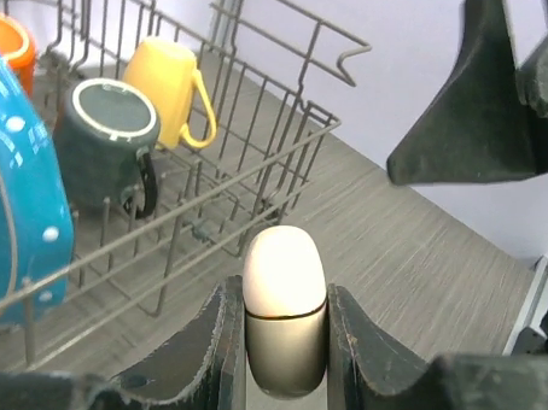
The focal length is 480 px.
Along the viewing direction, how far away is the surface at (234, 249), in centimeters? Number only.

53

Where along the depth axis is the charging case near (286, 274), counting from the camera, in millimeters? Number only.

123

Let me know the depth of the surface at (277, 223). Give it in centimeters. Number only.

58

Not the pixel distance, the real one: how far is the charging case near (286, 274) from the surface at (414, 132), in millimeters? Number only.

110

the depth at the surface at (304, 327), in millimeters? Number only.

121

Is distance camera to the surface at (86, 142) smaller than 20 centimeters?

No

